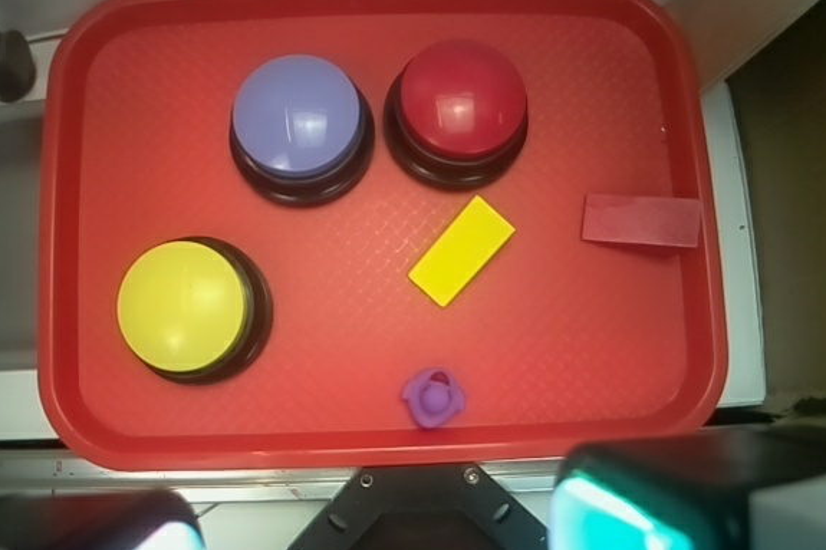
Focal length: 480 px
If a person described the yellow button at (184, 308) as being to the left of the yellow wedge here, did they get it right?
yes
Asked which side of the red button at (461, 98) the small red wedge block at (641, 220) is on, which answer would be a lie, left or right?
left
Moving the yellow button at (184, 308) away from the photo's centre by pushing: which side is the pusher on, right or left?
right
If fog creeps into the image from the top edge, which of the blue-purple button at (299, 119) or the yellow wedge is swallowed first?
the blue-purple button
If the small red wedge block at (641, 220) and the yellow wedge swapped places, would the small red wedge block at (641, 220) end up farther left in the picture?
yes
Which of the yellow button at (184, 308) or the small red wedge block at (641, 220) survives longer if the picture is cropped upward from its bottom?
the small red wedge block
